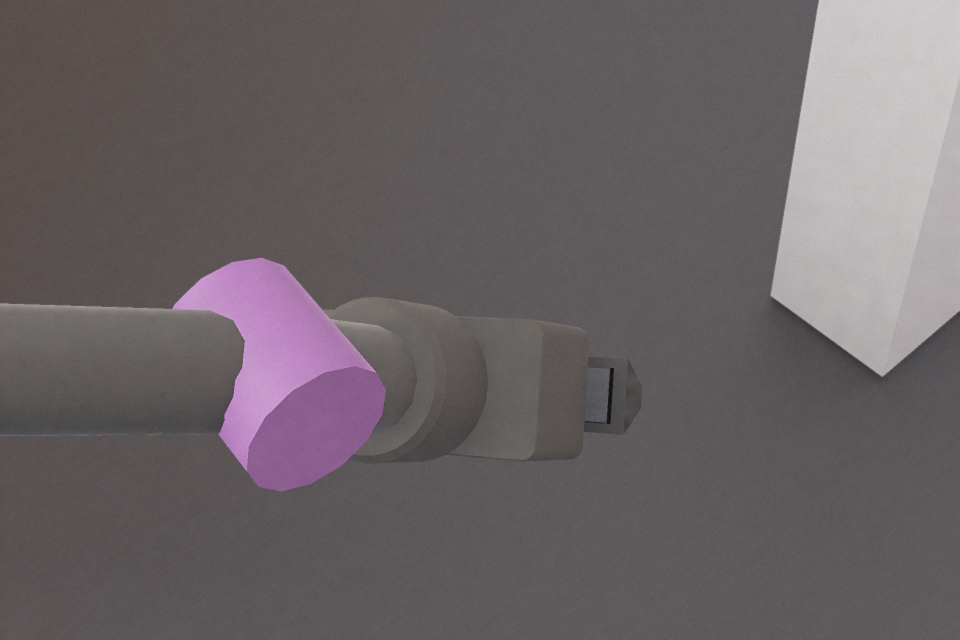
Depth-wise, of the surface at (229, 278) and the surface at (637, 508), the nearer is the surface at (229, 278).
Measured from the camera, the surface at (139, 294) is 2.08 metres away.
Between the surface at (291, 400) and the surface at (274, 229), the object deeper in the scene is the surface at (274, 229).
From the viewpoint of this photo, the surface at (490, 253) is 2.10 metres away.
The surface at (818, 273) appears at a camera distance of 1.94 metres.
